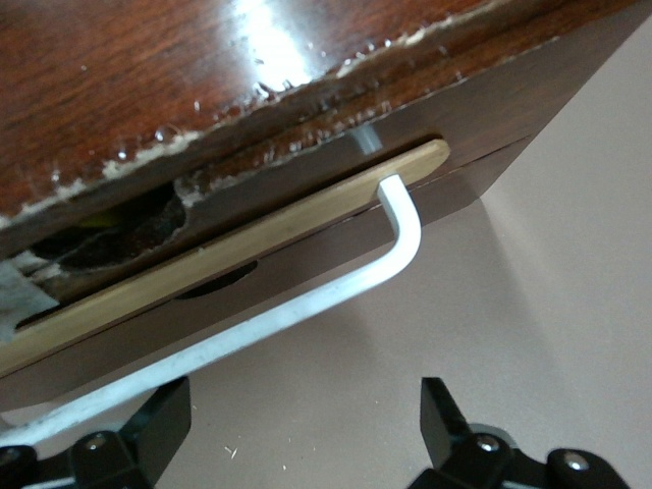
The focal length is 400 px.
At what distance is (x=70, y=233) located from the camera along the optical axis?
3.72 inches

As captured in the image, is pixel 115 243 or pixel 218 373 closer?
pixel 115 243

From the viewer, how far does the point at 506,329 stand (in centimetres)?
26.9

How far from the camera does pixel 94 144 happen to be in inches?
3.19

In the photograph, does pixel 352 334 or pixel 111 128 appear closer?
pixel 111 128

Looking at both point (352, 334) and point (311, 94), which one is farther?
point (352, 334)

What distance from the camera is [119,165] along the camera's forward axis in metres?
0.081

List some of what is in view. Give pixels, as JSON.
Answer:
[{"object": "drawer", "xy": [234, 271]}]

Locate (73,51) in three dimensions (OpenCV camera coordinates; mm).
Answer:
(-56, -44, 86)

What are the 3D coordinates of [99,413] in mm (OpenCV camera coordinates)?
(-72, 52, 123)

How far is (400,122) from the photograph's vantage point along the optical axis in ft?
0.351

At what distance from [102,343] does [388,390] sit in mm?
174

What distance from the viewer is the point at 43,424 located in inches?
4.78

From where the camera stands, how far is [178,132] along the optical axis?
0.081 metres

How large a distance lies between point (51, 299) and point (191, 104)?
0.070 meters

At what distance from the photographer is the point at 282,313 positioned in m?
0.125

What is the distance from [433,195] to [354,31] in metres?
0.134

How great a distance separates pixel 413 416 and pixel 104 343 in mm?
191
